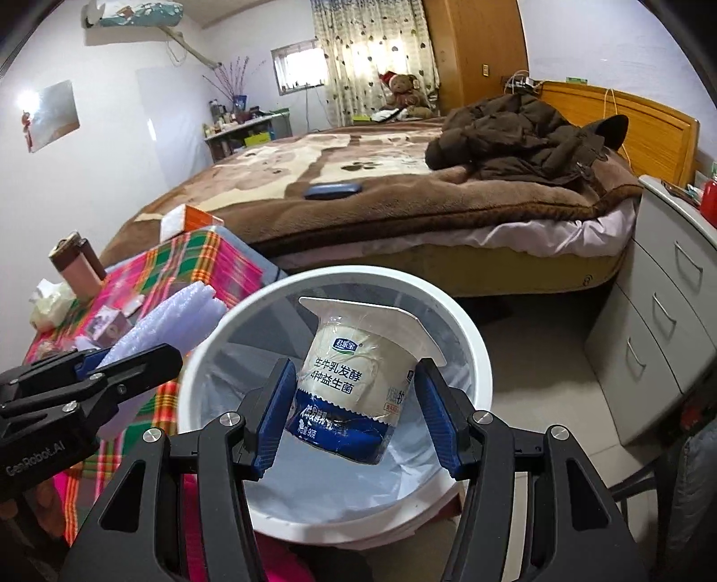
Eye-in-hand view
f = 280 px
**Question:** From the camera's point of view, how much farther is the point at [322, 198] than the point at [408, 209]? Round it. Answer in a sentence.
**Answer:** I'd say 12 centimeters.

**Question:** What's the range from the camera to the point at [130, 197]? Round it. Tell me briefly.
**Answer:** Around 129 centimeters.

**Question:** Roughly how far is the point at [441, 406] from the point at [408, 209] in the actual scene? Round it. Tell me briefly.
**Answer:** Estimated: 48 centimeters.

**Question:** distance from camera to the point at [441, 406]? Round it. Tell me briefly.
**Answer:** Roughly 8 centimeters from the viewpoint.

